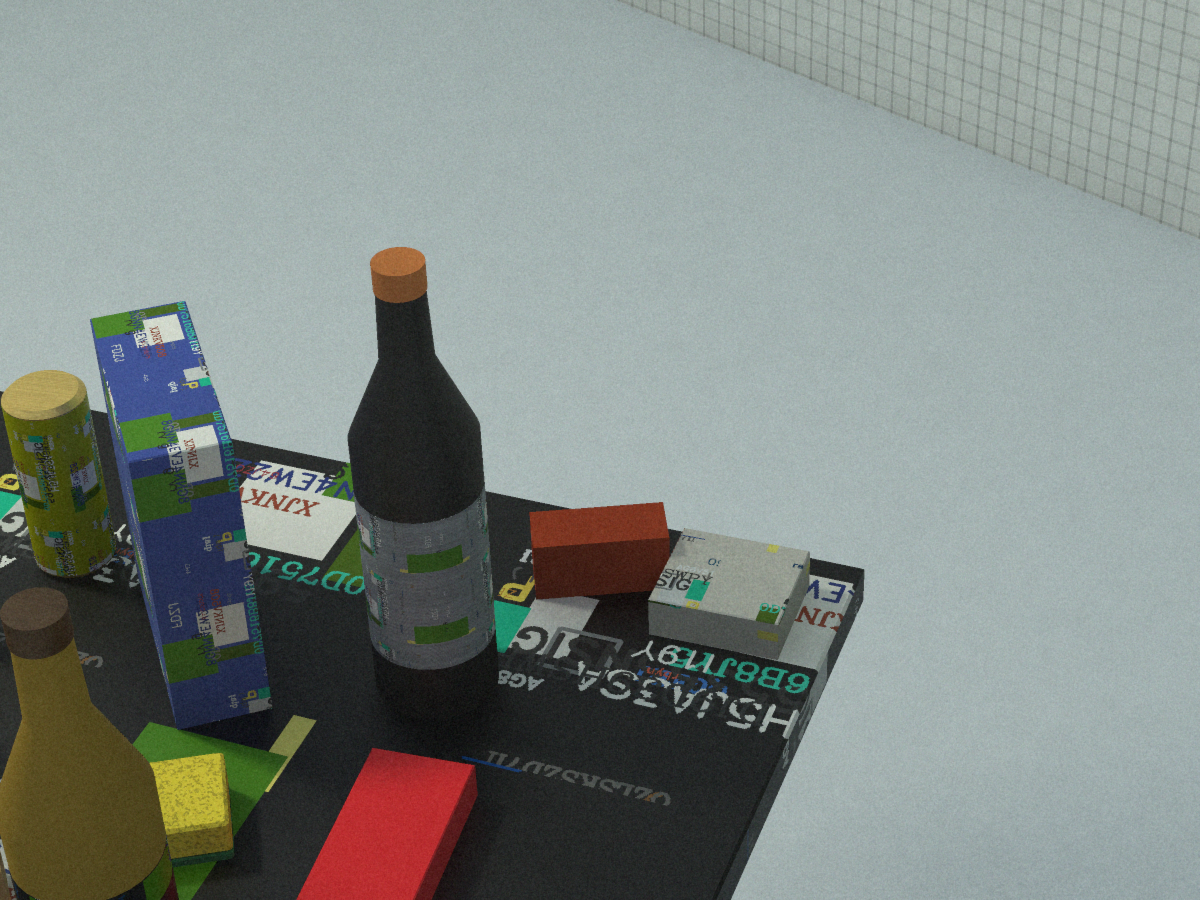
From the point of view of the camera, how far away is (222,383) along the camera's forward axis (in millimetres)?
3372

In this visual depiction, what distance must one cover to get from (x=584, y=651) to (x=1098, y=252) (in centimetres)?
224.2

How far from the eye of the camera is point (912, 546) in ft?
9.95

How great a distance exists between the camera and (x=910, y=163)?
380.3 centimetres

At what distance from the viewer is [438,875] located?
1345 mm

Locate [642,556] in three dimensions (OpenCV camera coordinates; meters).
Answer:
(0.027, 0.068, 1.530)

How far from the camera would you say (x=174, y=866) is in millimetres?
1363

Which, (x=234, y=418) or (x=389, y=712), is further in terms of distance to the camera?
(x=234, y=418)

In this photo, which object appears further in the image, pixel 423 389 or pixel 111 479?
pixel 111 479

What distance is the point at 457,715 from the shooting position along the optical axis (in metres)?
1.46

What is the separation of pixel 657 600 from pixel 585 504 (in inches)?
64.17

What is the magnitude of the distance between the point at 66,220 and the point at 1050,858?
6.289 feet

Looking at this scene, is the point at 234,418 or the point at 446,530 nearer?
the point at 446,530

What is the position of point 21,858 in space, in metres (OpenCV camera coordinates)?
(-0.271, 0.191, 1.131)

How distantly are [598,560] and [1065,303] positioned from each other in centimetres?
206.9

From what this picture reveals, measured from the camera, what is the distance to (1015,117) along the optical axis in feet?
12.29

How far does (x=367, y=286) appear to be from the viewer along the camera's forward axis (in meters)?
3.56

